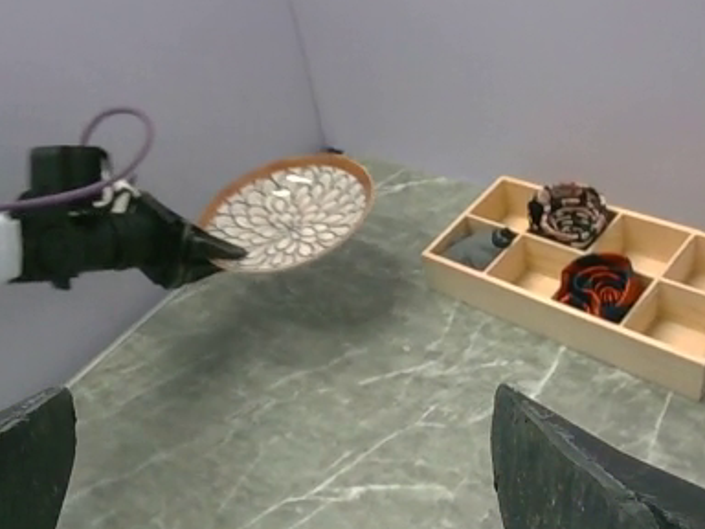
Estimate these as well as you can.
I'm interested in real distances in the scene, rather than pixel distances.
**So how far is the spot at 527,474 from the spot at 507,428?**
Close to 1.4 centimetres.

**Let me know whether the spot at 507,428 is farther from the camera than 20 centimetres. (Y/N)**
N

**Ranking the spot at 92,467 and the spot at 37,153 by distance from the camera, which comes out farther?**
The spot at 92,467.

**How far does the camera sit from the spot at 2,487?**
Close to 10.9 centimetres.

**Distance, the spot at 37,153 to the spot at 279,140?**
I get 47.6 centimetres.

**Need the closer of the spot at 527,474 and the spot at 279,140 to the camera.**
It's the spot at 527,474.

